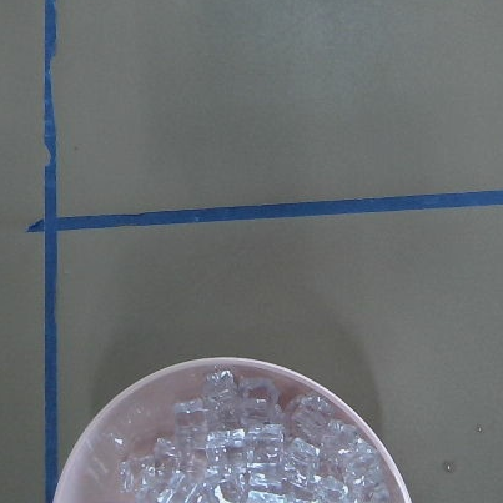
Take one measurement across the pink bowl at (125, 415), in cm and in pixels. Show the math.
True size ≈ 16.0 cm
Edges: (84, 430), (372, 430)
Apparent size = 372 − 84 = 288 px
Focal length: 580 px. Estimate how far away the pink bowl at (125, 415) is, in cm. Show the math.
Distance = focal length × true size ÷ apparent size = 580 × 16.0 ÷ 288 = 32.2 cm
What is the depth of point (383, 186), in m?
0.415
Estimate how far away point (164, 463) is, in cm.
38.0
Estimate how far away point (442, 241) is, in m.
0.406
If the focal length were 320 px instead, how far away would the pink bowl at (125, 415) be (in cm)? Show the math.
Distance = focal length × true size ÷ apparent size = 320 × 16.0 ÷ 288 = 17.8 cm
